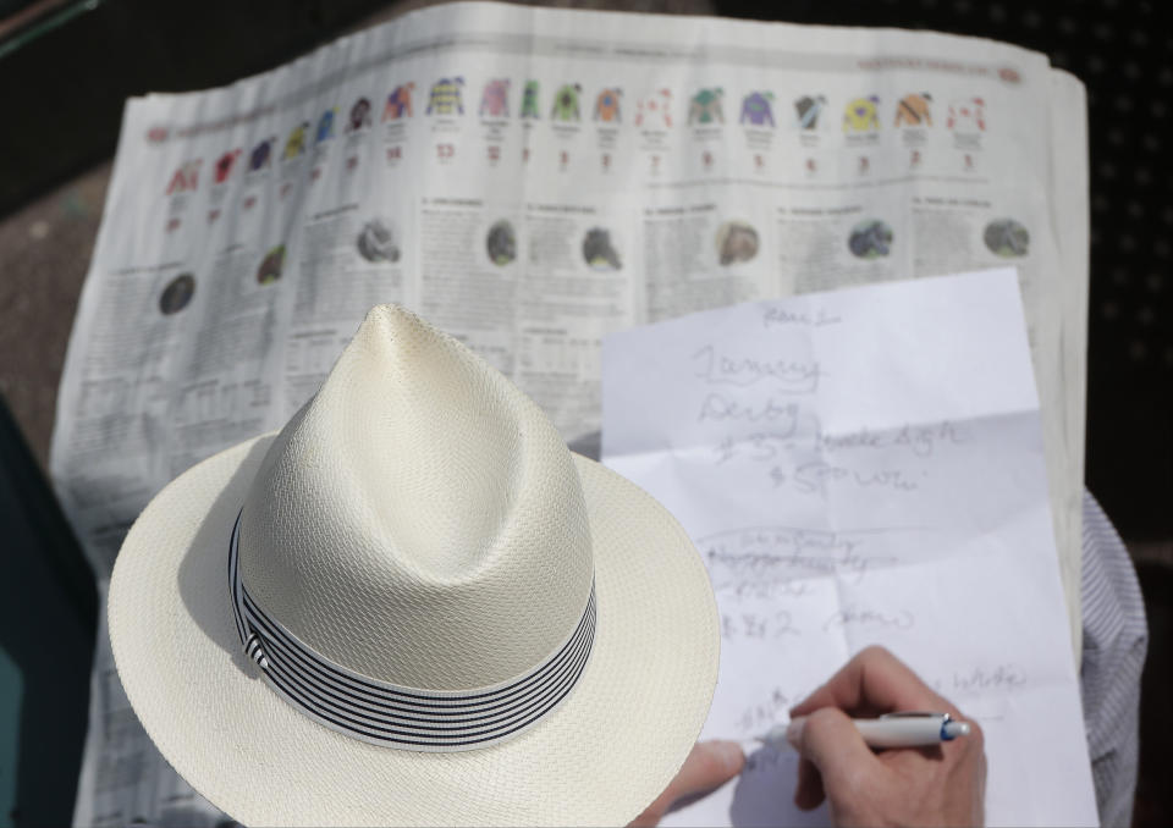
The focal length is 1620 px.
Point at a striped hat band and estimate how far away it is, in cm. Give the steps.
Location: (397, 701)
Edges: (247, 653), (551, 708)
Size in pixels = sqrt((551 - 247)^2 + (708 - 653)^2) = 309 px
Actual size: about 13.8 cm
Distance from the camera = focal length * actual size / size in pixels = 1620 * 13.8 / 309 = 72.3 cm
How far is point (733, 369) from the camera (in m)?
1.033
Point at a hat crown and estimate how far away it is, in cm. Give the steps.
Location: (419, 518)
Edges: (342, 353), (496, 683)
Size in pixels = sqrt((496 - 342)^2 + (683 - 353)^2) = 364 px
Actual size: about 16.0 cm
Distance from the camera = focal length * actual size / size in pixels = 1620 * 16.0 / 364 = 71.2 cm
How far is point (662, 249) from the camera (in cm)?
112.1
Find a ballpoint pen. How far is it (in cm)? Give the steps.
Location: (888, 730)
Edges: (756, 740), (967, 728)
Size in pixels = sqrt((967 - 756)^2 + (740 - 728)^2) = 211 px
Actual size: about 11.6 cm
Distance from the camera = focal length * actual size / size in pixels = 1620 * 11.6 / 211 = 89.1 cm
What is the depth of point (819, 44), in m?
1.177
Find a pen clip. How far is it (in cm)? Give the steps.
Location: (918, 716)
Edges: (882, 715), (952, 717)
Size in pixels = sqrt((952 - 882)^2 + (717 - 715)^2) = 70 px
Actual size: about 3.9 cm
Distance from the camera = focal length * actual size / size in pixels = 1620 * 3.9 / 70 = 90.3 cm
